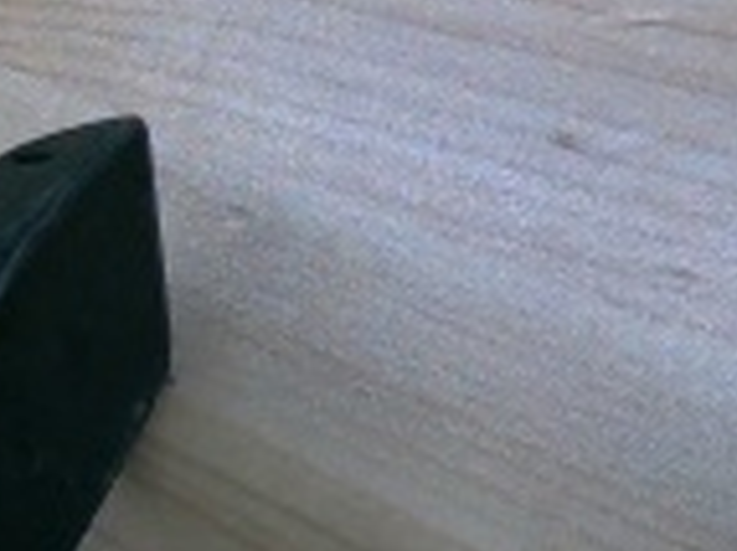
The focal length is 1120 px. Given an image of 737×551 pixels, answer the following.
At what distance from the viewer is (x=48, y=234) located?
2.80 inches

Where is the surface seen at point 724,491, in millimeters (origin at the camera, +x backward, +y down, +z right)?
(-95, 19, 31)

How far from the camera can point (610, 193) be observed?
106 mm

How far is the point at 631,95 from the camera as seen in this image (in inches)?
4.32

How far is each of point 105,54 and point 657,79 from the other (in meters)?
0.057

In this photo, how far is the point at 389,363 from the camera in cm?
10.3

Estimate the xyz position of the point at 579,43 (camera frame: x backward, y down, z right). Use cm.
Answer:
(-11.2, -2.4, 2.2)

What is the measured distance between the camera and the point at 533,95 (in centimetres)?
11.1

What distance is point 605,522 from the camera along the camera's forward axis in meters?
0.096

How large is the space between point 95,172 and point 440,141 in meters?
0.042

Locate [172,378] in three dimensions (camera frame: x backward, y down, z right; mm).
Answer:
(-106, 9, -17)

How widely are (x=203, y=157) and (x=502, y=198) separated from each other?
0.097ft

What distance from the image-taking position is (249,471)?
10.1cm

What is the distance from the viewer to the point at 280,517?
9.9 cm

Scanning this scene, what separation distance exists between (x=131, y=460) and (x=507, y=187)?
0.042 m

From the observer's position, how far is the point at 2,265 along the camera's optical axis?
0.217 ft

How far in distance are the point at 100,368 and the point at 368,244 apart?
0.035 m
